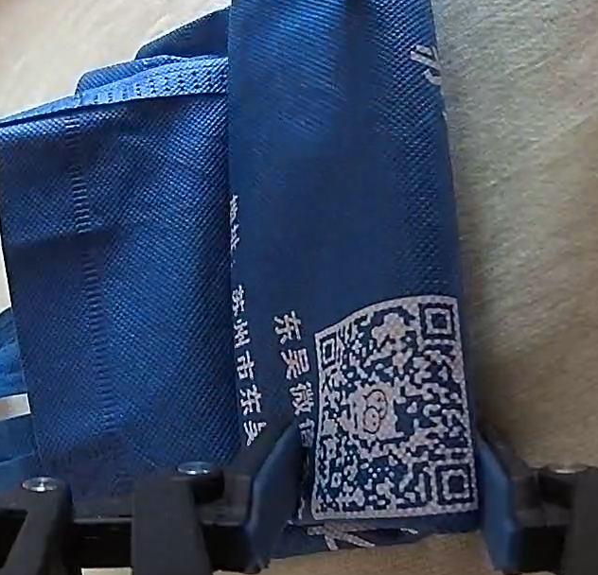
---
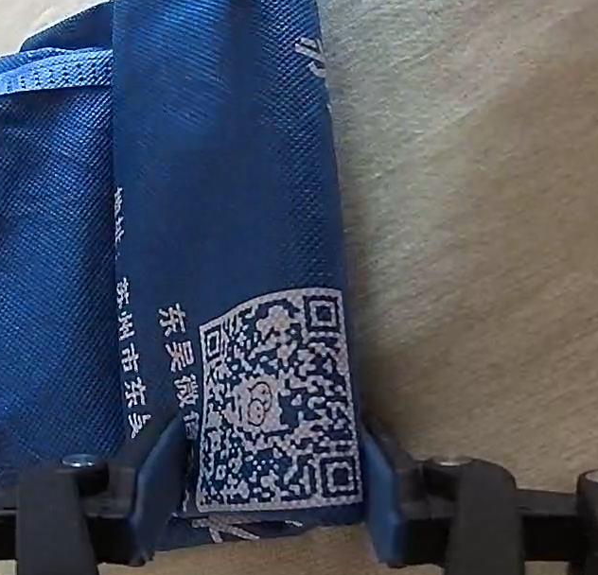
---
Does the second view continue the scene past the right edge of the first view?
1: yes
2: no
1: yes
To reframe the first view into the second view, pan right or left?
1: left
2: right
2: right
